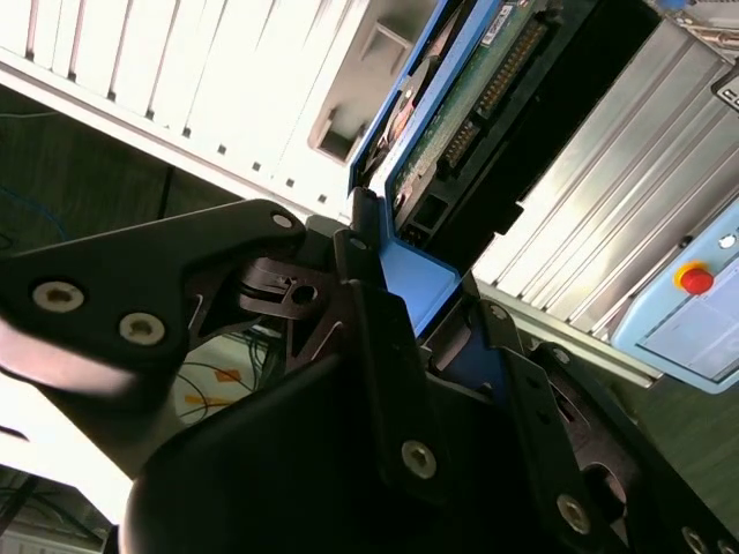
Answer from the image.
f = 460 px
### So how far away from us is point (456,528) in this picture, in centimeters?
6.7 centimeters

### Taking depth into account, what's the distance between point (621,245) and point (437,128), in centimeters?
48.2 centimeters

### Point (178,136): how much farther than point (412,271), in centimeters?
34.8 centimeters

